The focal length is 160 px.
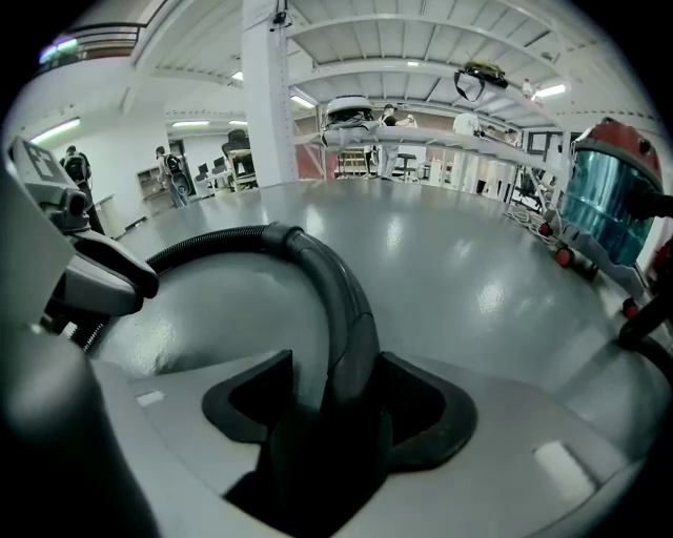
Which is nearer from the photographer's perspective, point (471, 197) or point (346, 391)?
point (346, 391)

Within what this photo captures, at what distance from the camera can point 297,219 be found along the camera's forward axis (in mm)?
374

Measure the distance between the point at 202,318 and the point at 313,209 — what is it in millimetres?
377

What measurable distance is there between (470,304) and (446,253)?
0.108 metres

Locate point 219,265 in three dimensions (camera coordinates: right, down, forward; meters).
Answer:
(-0.194, -0.012, 0.228)

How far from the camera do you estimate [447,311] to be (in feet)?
0.468

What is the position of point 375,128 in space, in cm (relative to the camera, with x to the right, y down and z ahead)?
(22.3, -81.7, 70.7)

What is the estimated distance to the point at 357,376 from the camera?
0.089 meters

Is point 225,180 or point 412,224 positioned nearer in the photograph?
point 412,224

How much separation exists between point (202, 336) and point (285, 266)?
0.424 feet

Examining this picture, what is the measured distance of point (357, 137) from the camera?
797mm

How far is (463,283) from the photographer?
0.563 feet

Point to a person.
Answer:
(73, 166)

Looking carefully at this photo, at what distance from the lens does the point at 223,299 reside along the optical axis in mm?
168

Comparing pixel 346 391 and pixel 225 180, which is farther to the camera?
pixel 225 180

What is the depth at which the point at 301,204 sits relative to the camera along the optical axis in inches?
19.11

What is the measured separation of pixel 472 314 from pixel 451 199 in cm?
64.8

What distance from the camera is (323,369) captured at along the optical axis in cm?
10.7
